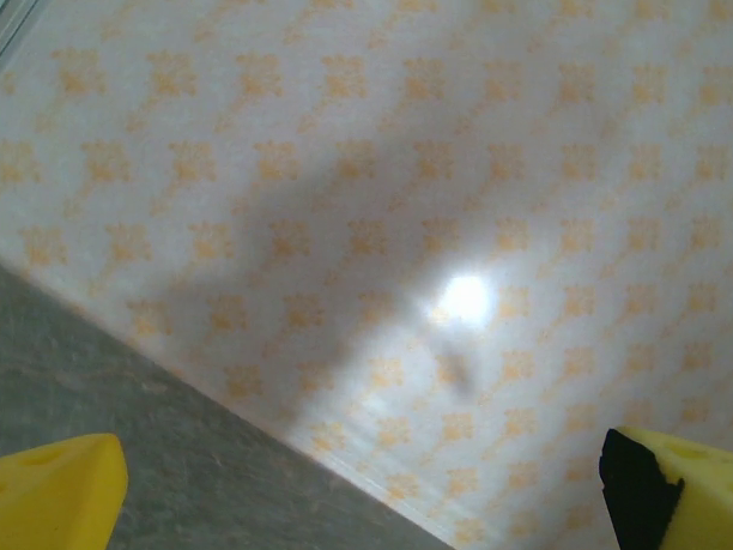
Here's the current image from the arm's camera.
the point at (582,499) or the point at (235,30) farther away: the point at (582,499)
the point at (74,348) z distance from camera: 49.4 centimeters
depth at the point at (344,430): 65.6 centimeters
the point at (478,442) z distance from camera: 69.3 centimeters
distance from camera to the point at (605,201): 61.9 centimeters
the point at (586,309) distance from viewpoint: 65.6 centimeters
